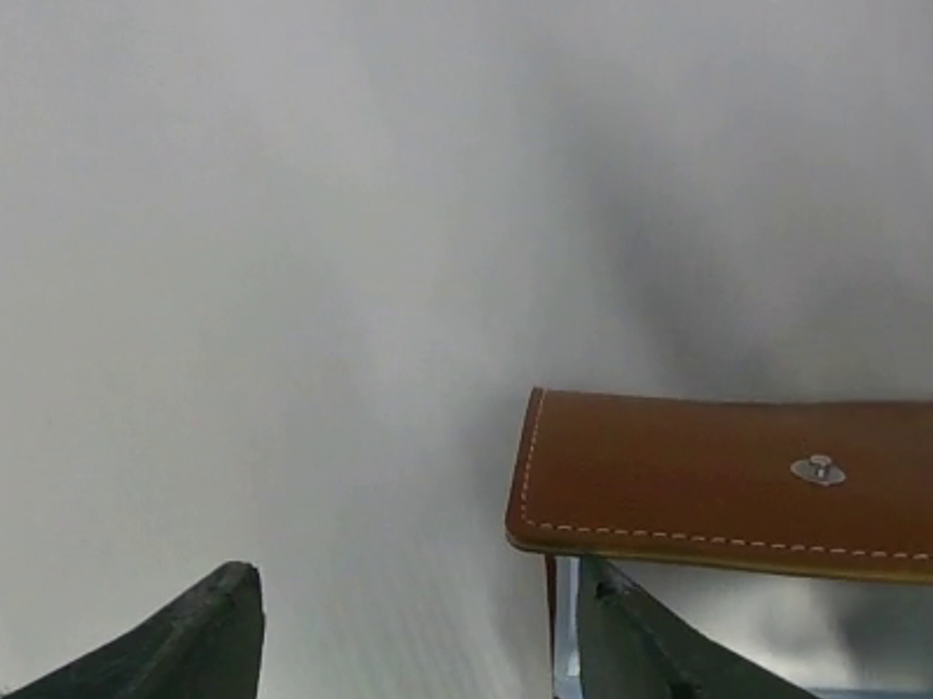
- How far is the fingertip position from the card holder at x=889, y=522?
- Roughly 7.6 centimetres.
